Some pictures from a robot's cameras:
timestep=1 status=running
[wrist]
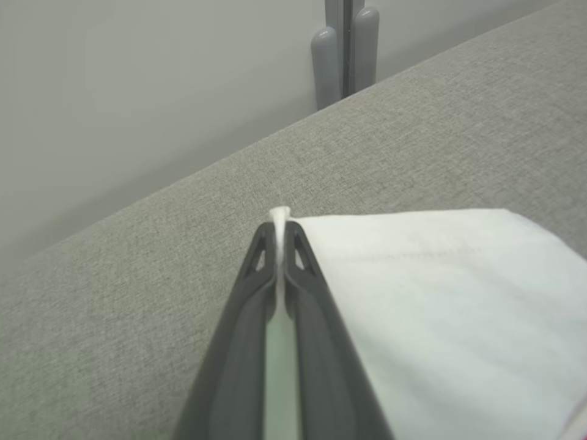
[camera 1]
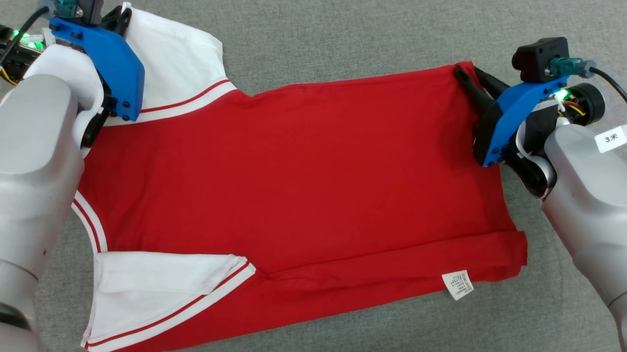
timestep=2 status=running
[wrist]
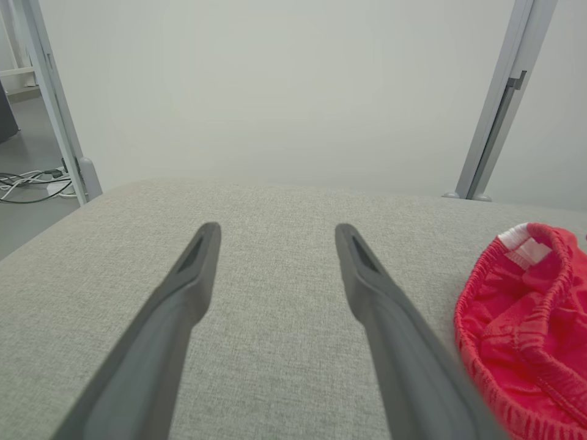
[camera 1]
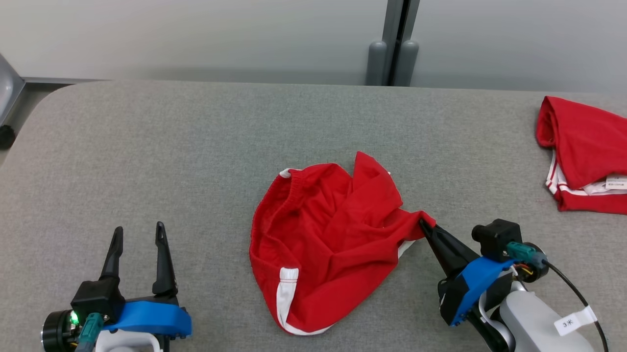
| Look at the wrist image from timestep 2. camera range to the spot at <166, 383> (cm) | 6.3 |
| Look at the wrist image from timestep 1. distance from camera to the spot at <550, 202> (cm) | 11.6 |
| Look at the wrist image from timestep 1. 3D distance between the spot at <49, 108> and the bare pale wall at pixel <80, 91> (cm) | 4.5 |
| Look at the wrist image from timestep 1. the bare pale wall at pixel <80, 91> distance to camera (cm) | 34.2 |
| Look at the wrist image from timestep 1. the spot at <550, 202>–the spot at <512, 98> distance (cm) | 6.3 |
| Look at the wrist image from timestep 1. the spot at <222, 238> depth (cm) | 13.6 |
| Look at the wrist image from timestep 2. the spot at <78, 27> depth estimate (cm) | 62.9 |
